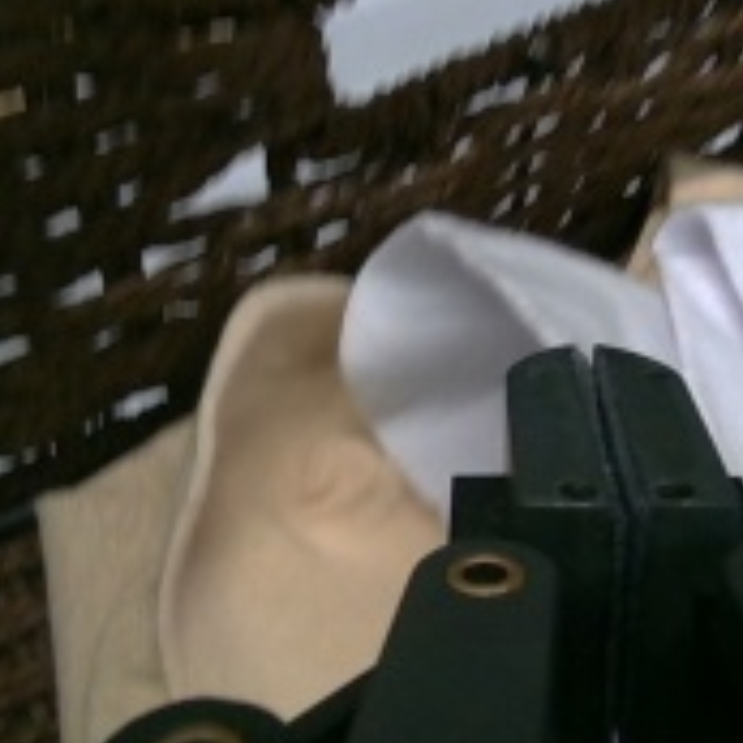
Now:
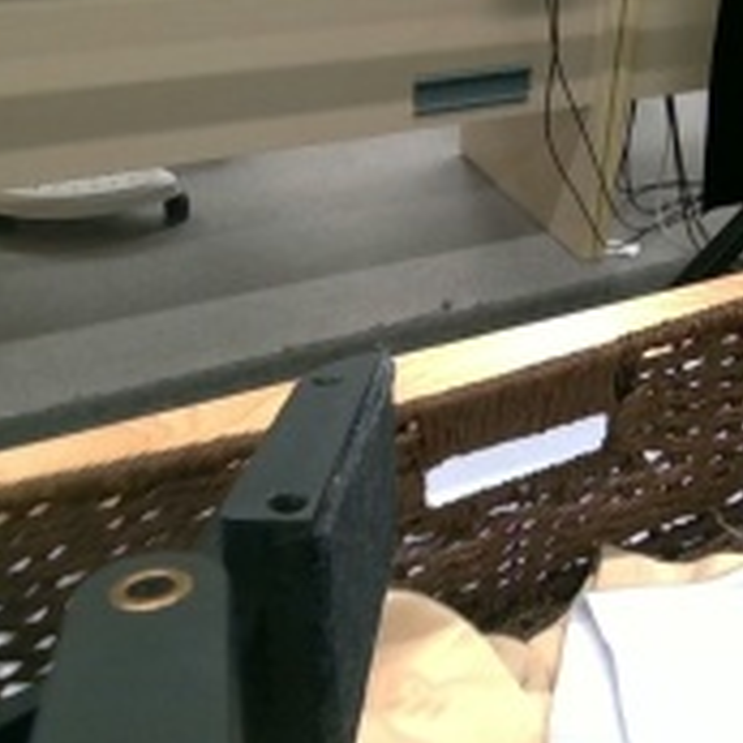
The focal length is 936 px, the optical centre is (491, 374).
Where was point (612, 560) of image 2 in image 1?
[689, 184]
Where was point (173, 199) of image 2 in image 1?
out of view
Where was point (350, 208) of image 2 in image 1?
out of view
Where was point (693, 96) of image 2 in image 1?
out of view
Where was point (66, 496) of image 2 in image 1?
moved
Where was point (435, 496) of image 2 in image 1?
[354, 74]
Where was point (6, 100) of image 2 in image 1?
out of view
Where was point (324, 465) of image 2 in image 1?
on the gripper
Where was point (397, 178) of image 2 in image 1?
out of view
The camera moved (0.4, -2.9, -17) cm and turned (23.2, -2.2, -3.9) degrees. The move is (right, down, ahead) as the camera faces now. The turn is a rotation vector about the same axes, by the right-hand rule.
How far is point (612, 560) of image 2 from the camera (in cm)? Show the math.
In image 1: (689, 184)
Lens distortion: small
With the camera's turn undone = (689, 184) rotated by (-23.2, 2.2, 3.9) degrees = (728, 584)
Disparity in x = 728 − 612 = 116 px
Pixels from centre = 728 − 491 = 237 px
Depth = (focal length × move right − pixels from centre × move ahead) / disparity = (936 × 0.4 − 237 × (-17)) / 116 = (374.4 − (-4029)) / 116 = 4403.4 / 116 = 38.0 cm
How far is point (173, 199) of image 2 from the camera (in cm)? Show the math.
In image 1: out of view, so can't triangulate
Depth by eye ≈ 194.1 cm
